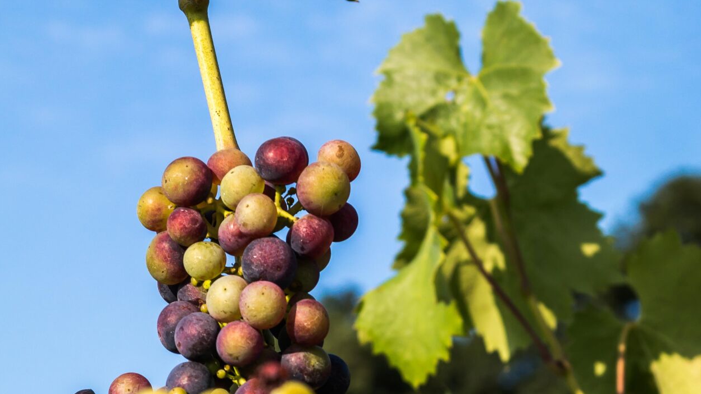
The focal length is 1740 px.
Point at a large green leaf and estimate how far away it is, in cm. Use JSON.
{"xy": [412, 314], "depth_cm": 70.0}
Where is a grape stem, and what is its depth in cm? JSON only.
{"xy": [203, 41], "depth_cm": 47.7}
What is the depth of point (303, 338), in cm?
43.8
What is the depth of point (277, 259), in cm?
43.2
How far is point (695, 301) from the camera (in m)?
0.762
